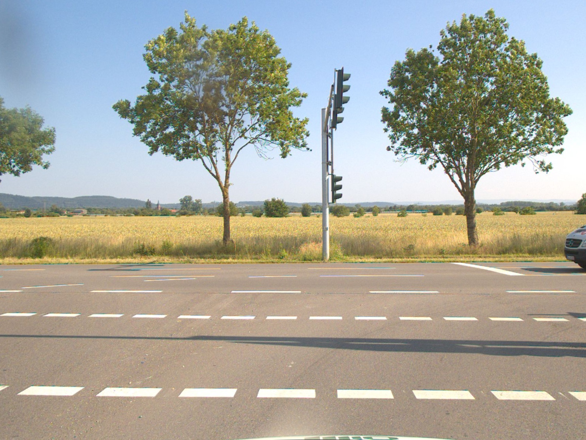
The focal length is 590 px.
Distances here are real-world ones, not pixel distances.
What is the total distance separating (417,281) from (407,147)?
24337 mm

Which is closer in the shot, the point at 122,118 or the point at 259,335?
the point at 259,335

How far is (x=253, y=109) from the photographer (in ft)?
115

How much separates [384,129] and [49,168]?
20.5 m

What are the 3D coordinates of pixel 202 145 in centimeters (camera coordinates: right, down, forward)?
(-499, -393, 3293)

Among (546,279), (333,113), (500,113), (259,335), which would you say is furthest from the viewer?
(500,113)

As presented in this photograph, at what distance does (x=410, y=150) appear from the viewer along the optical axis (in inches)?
1505

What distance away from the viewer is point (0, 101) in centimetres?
3301

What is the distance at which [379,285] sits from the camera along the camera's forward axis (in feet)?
46.2

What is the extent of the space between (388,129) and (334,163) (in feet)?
38.0

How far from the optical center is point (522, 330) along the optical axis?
801cm

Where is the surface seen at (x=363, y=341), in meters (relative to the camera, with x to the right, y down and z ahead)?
(0.88, 1.44, 7.37)

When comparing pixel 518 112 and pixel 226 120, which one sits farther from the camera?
pixel 226 120

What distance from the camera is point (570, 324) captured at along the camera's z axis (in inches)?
335

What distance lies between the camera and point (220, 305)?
417 inches

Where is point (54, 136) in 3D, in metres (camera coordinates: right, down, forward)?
(-14.34, -4.81, 36.27)

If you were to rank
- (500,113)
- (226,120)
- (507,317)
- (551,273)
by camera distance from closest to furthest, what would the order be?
(507,317)
(551,273)
(500,113)
(226,120)

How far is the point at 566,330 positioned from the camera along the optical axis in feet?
26.3

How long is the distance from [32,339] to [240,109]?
24004mm

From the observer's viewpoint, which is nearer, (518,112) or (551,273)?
(551,273)

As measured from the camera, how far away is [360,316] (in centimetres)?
929

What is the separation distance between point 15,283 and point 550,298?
12631mm

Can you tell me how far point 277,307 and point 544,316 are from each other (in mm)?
4435
